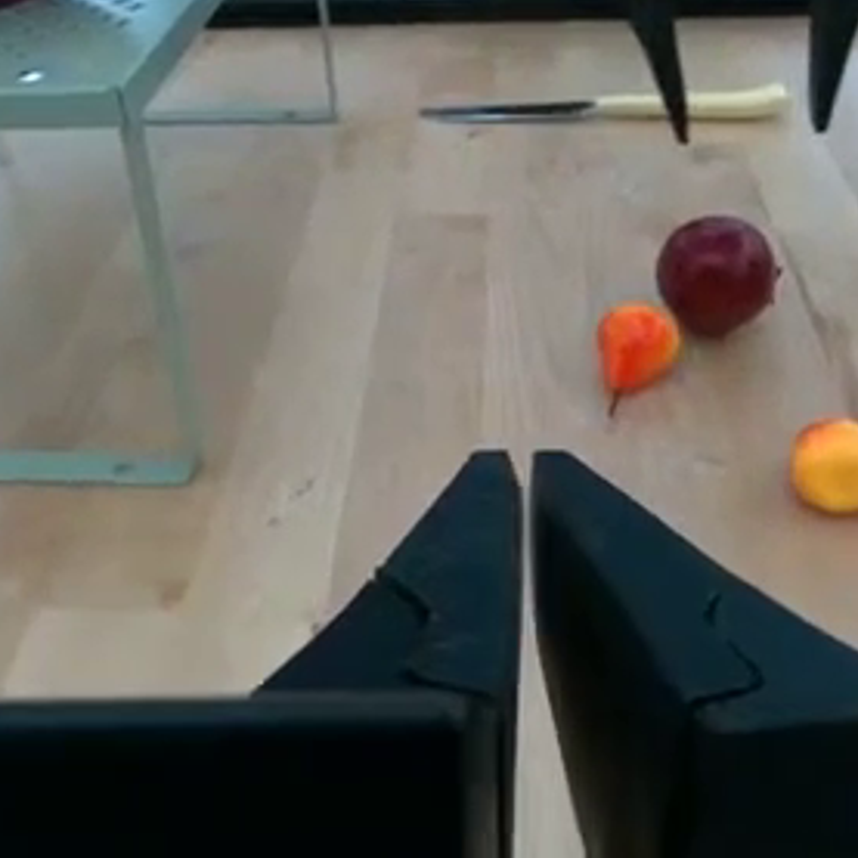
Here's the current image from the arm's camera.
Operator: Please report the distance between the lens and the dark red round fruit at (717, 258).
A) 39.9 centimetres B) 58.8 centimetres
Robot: A) 39.9 centimetres
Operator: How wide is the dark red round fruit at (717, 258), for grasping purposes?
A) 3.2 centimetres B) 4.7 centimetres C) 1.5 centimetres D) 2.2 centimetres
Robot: B) 4.7 centimetres
